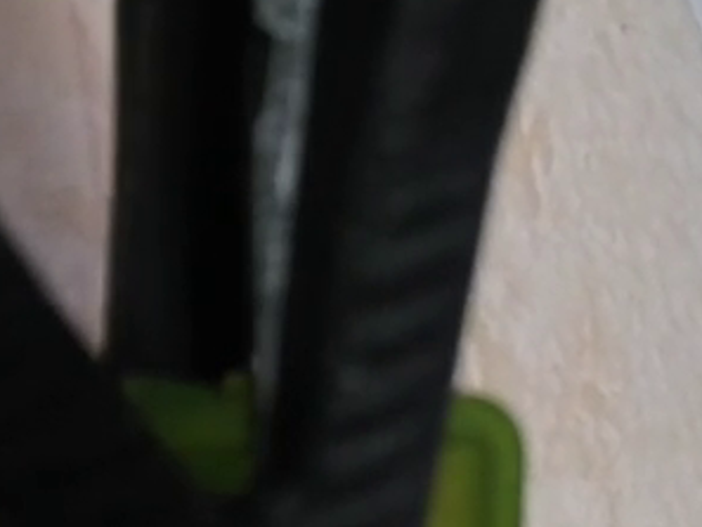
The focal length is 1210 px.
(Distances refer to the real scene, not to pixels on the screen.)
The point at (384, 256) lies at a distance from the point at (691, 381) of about 0.437 m.
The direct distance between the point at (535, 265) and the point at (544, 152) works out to 0.051 m.
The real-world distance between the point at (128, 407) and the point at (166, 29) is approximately 0.040 m.
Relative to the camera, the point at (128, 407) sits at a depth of 0.061 m.
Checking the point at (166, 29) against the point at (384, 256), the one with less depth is the point at (384, 256).
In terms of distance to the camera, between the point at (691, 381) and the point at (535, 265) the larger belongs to the point at (691, 381).
